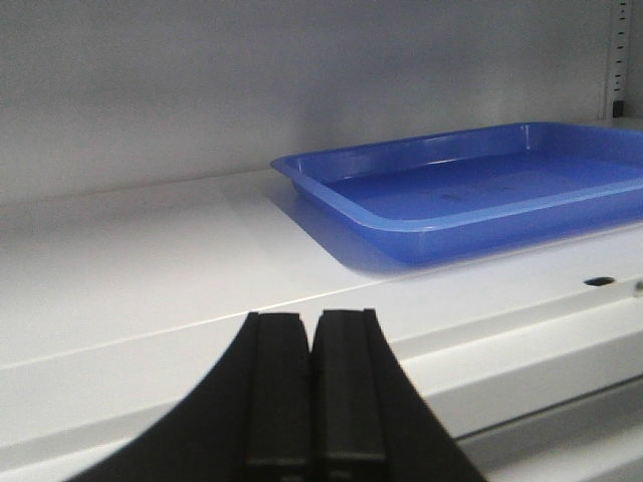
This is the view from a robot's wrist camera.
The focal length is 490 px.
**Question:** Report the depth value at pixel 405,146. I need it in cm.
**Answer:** 52.4 cm or so.

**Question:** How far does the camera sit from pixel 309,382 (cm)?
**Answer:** Approximately 8.8 cm.

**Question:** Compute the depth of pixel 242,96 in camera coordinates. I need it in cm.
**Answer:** About 57.8 cm from the camera.

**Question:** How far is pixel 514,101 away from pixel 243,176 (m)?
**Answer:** I'd say 0.402 m.

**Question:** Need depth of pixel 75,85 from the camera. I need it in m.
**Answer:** 0.520 m from the camera.

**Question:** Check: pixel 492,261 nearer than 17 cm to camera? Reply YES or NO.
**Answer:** NO

